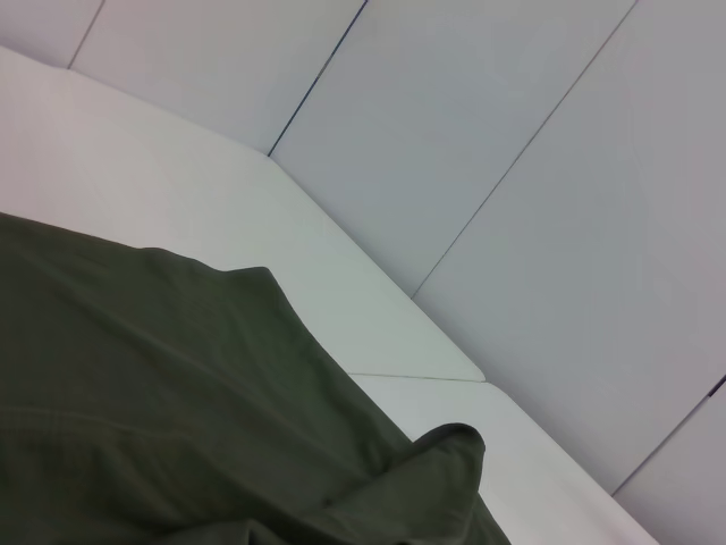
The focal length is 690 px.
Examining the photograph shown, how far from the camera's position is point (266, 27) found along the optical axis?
107.3 cm

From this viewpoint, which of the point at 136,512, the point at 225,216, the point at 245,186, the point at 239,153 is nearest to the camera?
the point at 136,512

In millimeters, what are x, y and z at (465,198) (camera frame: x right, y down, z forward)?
(164, -119, 1035)

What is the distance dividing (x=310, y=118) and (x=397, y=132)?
0.177 m

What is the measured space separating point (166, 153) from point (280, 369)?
43.2 centimetres

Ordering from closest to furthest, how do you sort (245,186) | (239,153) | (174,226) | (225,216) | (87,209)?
(87,209) < (174,226) < (225,216) < (245,186) < (239,153)

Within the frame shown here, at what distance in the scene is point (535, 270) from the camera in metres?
0.962

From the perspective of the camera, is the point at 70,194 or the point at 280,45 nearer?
the point at 70,194

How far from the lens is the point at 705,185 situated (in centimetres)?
85.7

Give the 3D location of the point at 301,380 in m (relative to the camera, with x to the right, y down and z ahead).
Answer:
(-0.046, 0.087, 0.579)

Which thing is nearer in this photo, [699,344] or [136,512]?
[136,512]

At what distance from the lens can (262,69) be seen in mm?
1115

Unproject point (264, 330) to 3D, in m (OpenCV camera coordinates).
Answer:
(-0.082, 0.048, 0.625)

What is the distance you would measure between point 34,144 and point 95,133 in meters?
0.133

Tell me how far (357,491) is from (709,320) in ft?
1.847

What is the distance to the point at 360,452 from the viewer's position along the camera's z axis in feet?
1.746

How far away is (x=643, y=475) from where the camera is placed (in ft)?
2.815

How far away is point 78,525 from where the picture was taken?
0.327 metres

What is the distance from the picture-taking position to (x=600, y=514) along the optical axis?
76.1 cm

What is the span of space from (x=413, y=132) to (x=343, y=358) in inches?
20.48

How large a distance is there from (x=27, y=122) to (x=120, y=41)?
293mm

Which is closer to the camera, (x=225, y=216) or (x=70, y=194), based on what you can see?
(x=70, y=194)

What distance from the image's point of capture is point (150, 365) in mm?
468
